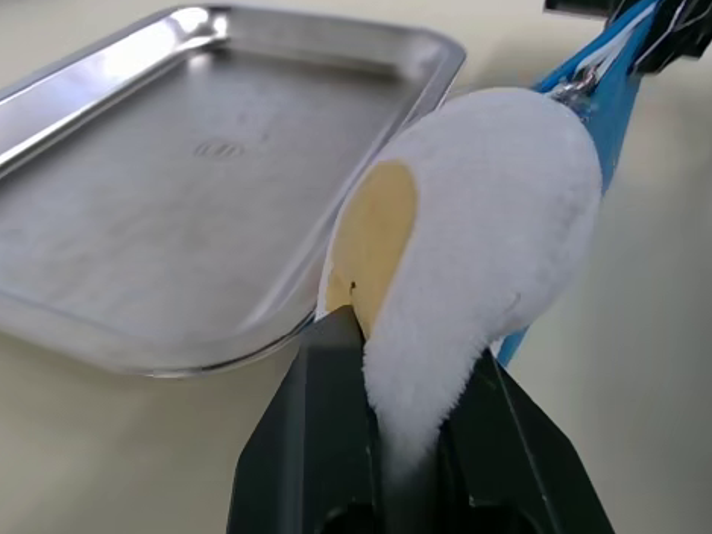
> am i right that the spot at pixel column 107, row 140 is further from camera than the spot at pixel column 220, row 376
Yes
> How far is the spot at pixel column 679, row 52 located from the spot at pixel column 143, row 255? Tell me briefly.
Estimated: 23.4 centimetres.
> Nearer to camera: the spot at pixel column 365, row 319, or the spot at pixel column 143, row 255? Answer in a sentence.
That's the spot at pixel column 365, row 319.
> How far off is the spot at pixel column 563, row 237 from whoever took this picture? Tell me briefly.
Roughly 7.6 centimetres from the viewpoint.
